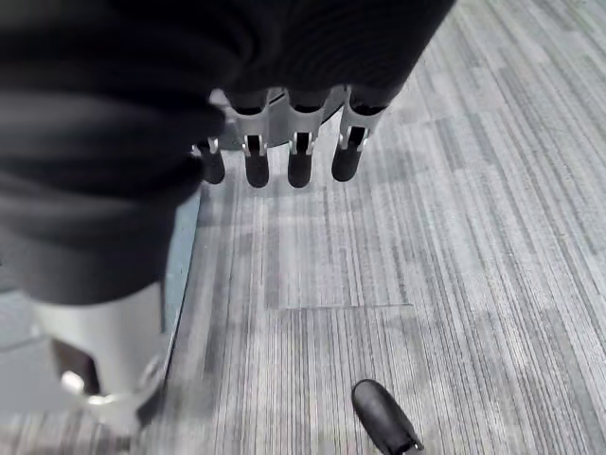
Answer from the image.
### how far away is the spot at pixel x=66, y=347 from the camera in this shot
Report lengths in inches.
2.9 in

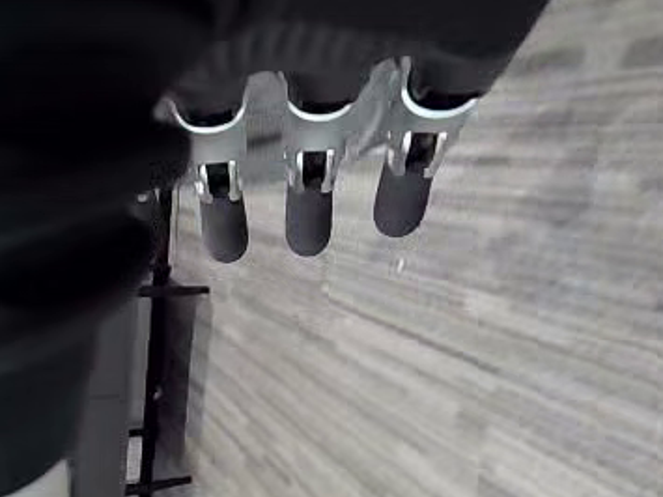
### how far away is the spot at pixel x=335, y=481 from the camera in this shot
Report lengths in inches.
41.1 in

